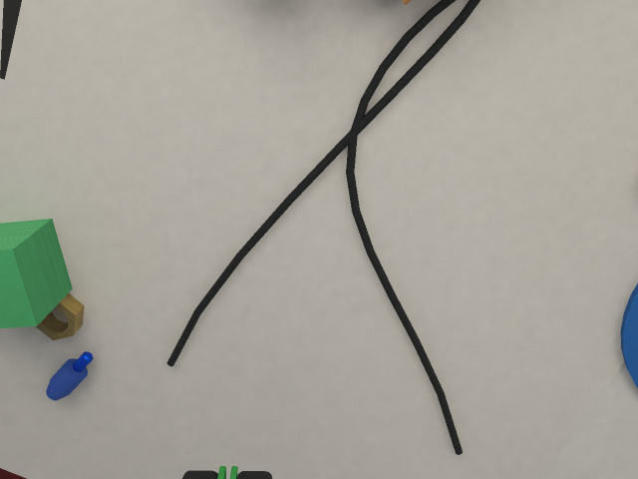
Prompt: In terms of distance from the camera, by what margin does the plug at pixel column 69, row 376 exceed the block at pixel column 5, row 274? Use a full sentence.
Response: From the viewpoint, the plug at pixel column 69, row 376 is farther than the block at pixel column 5, row 274 by approximately 1.8 in.

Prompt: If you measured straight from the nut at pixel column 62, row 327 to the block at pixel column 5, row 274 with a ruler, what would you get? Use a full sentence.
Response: A string stretched from the nut at pixel column 62, row 327 to the block at pixel column 5, row 274 would measure 2.0 in.

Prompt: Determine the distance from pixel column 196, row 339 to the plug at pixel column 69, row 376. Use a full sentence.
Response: The plug at pixel column 69, row 376 lies at a distance from pixel column 196, row 339 of about 2.5 in.

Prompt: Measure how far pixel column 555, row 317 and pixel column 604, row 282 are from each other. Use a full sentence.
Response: Going straight from pixel column 555, row 317 to pixel column 604, row 282 covers 1.0 in.

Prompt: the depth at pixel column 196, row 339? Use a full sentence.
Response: The picture puts pixel column 196, row 339 at a depth of 13.4 in.

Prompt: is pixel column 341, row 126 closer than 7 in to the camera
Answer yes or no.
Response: No

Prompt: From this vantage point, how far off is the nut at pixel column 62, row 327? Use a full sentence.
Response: The camera sees the nut at pixel column 62, row 327 at a depth of 13.4 in.

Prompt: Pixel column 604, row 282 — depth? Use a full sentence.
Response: Pixel column 604, row 282 is at a depth of 12.1 in.

